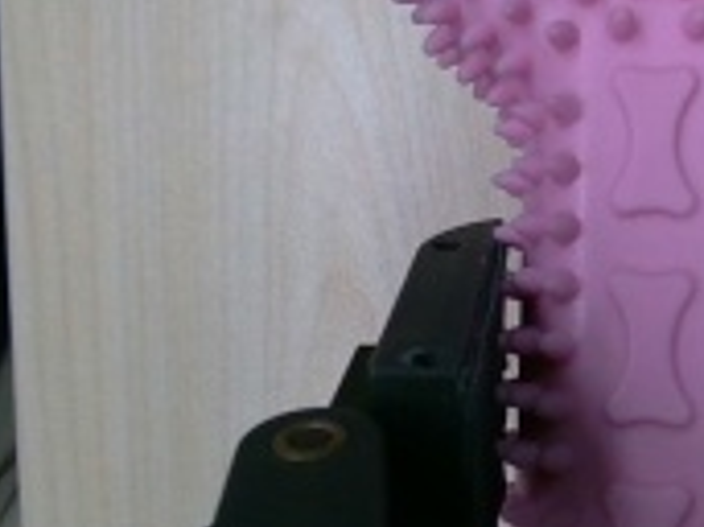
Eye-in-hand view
Between the surface at (133, 179) and the pink spiky bone-shaped toy near (652, 146), the nearer to the camera turns out to be the pink spiky bone-shaped toy near (652, 146).
The difference in camera distance, the surface at (14, 314) minus the surface at (450, 142), is 30 mm.
The straight-line distance between the pink spiky bone-shaped toy near (652, 146) and the surface at (14, 314) is 159 mm.
The surface at (294, 10) appears at a camera distance of 183 mm.
The z-distance from the camera to the surface at (207, 512) is 181 mm.
